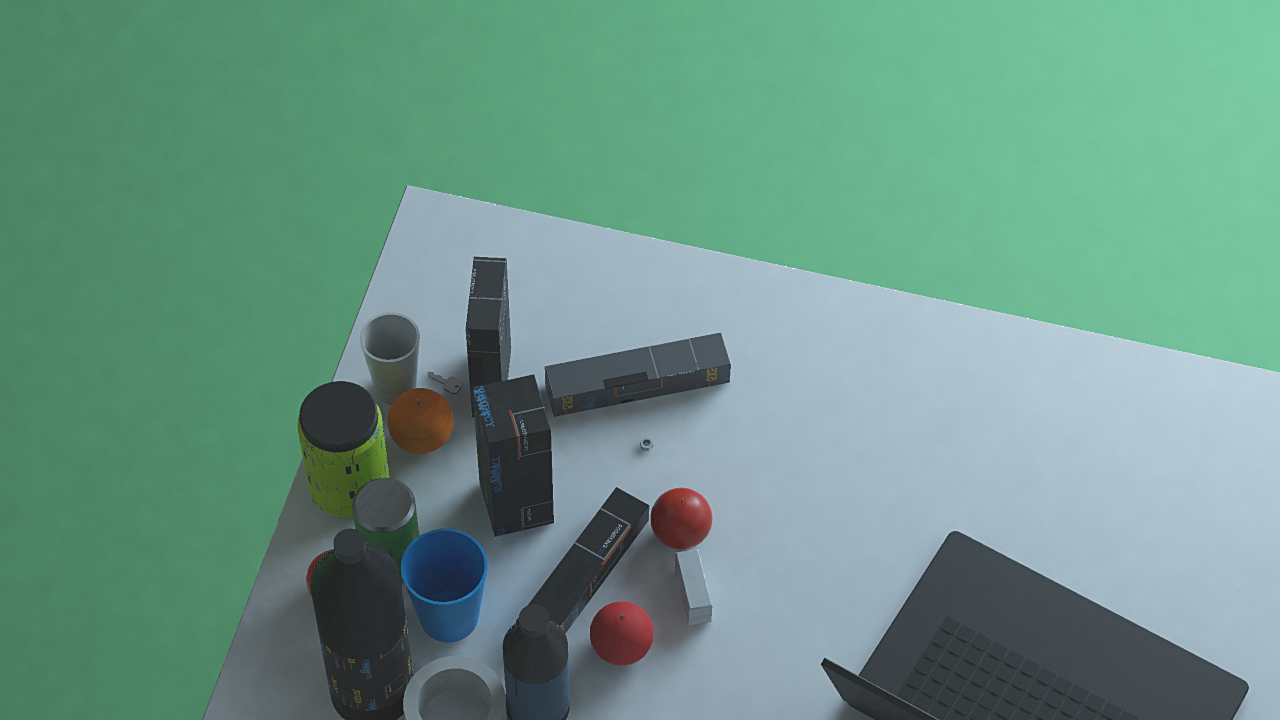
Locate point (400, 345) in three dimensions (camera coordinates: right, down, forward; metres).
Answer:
(-0.266, -0.016, 3.026)

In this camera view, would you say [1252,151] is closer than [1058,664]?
No

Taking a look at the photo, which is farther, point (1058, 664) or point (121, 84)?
point (121, 84)

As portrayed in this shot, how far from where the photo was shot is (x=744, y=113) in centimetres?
429.9

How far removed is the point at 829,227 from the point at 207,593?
1101 mm

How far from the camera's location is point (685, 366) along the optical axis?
119.30 inches

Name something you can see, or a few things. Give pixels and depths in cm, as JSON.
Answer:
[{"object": "bottle", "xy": [362, 628], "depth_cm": 264.3}]

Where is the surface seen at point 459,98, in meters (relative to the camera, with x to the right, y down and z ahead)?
(-0.285, -0.413, 4.309)

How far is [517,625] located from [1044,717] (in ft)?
1.848

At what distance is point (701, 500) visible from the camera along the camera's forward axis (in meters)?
2.916

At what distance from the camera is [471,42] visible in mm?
4373

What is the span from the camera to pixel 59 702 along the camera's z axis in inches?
146.52

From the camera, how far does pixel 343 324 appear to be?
13.352 feet

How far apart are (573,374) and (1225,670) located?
0.771m

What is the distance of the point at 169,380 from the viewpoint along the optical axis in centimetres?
401.2

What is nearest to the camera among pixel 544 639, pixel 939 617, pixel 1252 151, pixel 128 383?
pixel 544 639

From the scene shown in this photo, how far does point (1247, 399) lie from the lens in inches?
120.44

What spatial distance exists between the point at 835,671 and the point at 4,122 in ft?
7.006
